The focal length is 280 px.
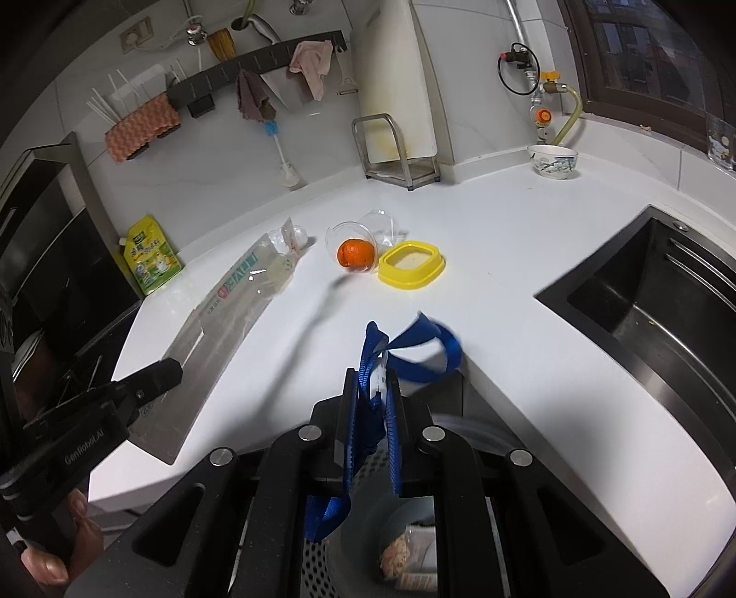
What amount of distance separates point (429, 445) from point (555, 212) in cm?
42.9

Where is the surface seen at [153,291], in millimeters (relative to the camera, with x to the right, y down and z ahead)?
(-547, -56, 563)

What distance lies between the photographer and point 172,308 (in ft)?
1.45

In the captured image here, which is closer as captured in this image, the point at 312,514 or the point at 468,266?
the point at 312,514

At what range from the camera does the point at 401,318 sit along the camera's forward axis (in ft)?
0.88

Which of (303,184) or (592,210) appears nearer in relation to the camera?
(592,210)

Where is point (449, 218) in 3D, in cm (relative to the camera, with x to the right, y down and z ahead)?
(12.1, -14.4, 39.9)

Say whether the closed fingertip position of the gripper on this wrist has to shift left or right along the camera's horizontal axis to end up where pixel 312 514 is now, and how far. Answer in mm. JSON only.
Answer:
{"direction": "left", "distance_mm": 25}

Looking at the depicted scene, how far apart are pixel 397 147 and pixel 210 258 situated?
47.4cm

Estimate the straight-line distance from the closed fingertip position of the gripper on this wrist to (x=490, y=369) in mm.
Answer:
115

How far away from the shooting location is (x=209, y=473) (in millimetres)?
58

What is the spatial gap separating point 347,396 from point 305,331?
199mm

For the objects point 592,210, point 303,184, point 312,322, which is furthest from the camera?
point 303,184

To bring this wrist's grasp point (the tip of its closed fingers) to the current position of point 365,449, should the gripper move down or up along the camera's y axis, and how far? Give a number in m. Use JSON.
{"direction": "down", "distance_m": 0.020}

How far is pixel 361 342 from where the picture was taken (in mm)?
257

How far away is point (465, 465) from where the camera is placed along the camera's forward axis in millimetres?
65

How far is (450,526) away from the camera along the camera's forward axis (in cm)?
4.6

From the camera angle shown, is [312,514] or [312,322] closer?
[312,514]

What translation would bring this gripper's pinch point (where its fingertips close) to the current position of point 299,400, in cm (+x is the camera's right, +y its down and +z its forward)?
(-6.0, 3.6, 9.5)

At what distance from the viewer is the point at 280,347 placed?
0.28 metres

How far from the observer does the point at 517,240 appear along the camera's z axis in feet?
1.03

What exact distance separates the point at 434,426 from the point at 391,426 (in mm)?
14

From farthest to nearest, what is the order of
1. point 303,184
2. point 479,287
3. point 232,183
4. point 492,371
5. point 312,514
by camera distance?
point 303,184 > point 232,183 > point 479,287 > point 492,371 > point 312,514

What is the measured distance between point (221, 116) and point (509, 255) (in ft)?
2.17

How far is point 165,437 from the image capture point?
0.15 meters

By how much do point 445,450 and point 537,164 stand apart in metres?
0.60

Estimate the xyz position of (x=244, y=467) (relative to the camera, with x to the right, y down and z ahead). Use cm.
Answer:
(-3.6, 4.5, 6.8)
